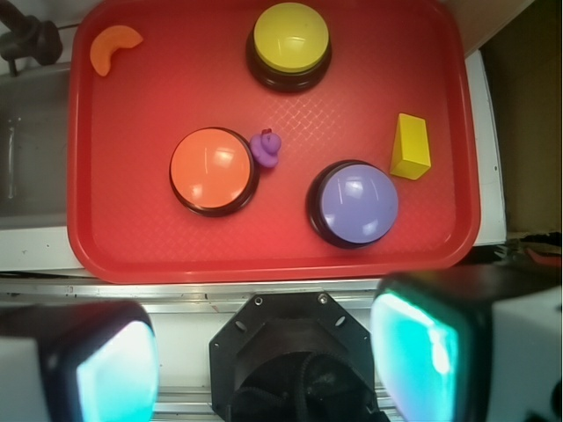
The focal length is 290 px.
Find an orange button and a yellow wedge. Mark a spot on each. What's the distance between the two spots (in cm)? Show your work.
Orange button: at (214, 171), depth ≈ 25.5 cm
Yellow wedge: at (411, 146), depth ≈ 28.0 cm
Gap in the image plane ≈ 19.0 cm
Depth gap = 28.0 − 25.5 = 2.5 cm
Straight-line distance = √(gap in the image plane² + depth gap²) = √(19.0² + 2.5²) = 19.2 cm
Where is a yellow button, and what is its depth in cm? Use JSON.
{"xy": [290, 44], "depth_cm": 26.3}
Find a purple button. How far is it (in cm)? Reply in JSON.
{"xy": [354, 202], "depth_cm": 25.8}
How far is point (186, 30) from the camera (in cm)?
29.5
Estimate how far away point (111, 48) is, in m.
0.28
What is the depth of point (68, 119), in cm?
27.4
